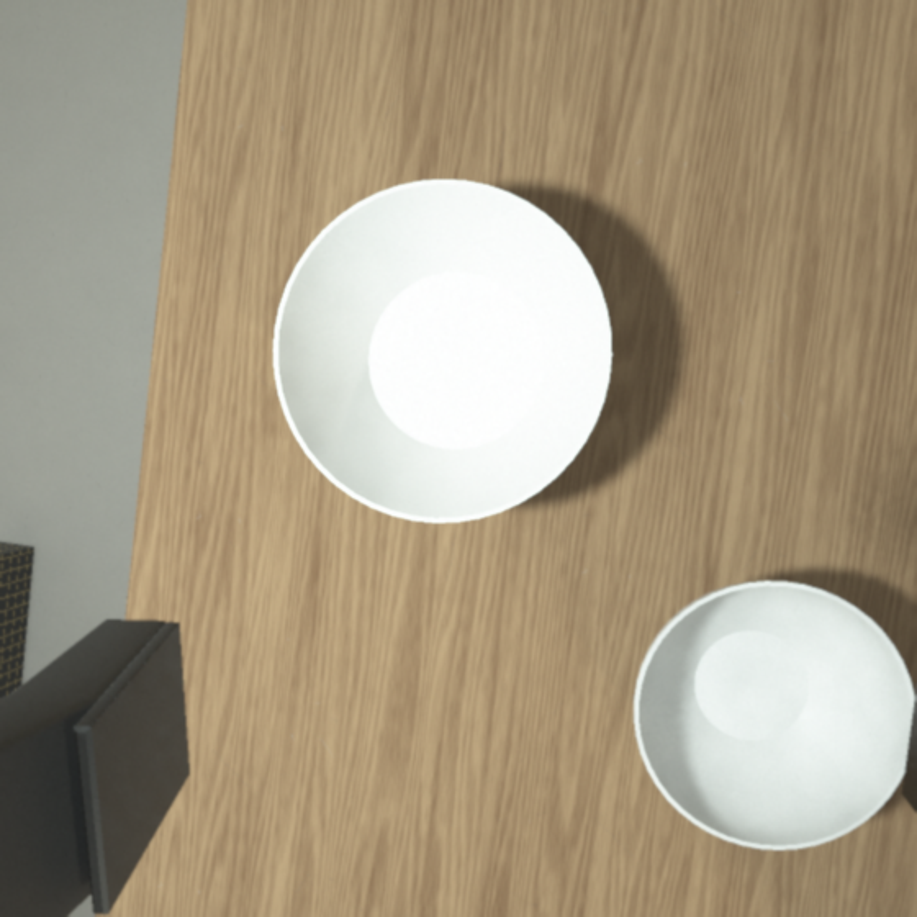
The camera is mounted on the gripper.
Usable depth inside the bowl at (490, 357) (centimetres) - 4.8 centimetres
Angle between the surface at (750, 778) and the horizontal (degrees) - 43°
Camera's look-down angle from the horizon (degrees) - 82°
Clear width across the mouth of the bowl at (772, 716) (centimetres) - 9.7 centimetres
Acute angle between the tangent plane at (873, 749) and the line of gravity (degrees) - 29°
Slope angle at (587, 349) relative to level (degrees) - 64°
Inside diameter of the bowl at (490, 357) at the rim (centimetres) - 12.2 centimetres
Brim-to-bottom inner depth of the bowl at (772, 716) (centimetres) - 3.7 centimetres
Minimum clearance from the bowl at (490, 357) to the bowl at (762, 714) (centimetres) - 6.9 centimetres
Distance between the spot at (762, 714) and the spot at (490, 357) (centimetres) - 18.4 centimetres
